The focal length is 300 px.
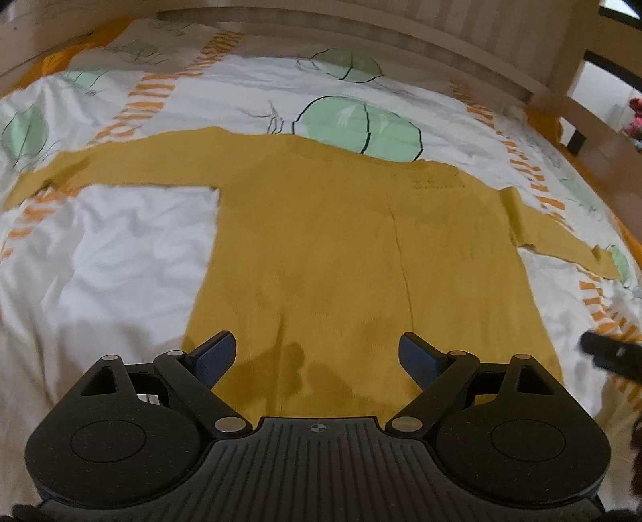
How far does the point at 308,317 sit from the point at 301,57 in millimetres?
835

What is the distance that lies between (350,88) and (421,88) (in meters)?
0.291

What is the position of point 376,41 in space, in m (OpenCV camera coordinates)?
(0.230, -0.876, 0.891)

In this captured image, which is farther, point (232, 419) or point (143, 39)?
point (143, 39)

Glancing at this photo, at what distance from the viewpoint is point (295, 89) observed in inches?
20.26

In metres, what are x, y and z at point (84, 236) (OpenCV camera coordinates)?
(-0.245, -0.033, 0.243)

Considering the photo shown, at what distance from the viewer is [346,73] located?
0.709 metres

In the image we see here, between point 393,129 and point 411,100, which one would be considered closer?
point 393,129

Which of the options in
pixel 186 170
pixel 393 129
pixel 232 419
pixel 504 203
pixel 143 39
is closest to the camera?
pixel 232 419

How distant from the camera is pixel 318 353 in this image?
22.1 cm

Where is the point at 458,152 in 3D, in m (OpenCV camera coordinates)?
(0.265, -0.216, 0.485)

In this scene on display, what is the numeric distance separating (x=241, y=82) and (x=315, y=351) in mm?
594

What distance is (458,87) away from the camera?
83.5cm

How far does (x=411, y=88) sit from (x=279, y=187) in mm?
658

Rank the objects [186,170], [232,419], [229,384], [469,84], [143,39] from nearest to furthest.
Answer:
[232,419] < [229,384] < [186,170] < [143,39] < [469,84]

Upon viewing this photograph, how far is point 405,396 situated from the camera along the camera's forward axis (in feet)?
0.676

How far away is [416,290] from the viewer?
27.5 cm

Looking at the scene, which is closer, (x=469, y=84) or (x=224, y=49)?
(x=224, y=49)

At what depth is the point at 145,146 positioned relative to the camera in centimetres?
34.8

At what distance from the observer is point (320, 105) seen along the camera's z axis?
49.7cm

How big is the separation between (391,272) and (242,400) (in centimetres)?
17.9

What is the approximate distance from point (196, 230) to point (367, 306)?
7.11 inches

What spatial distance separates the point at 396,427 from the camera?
60 mm
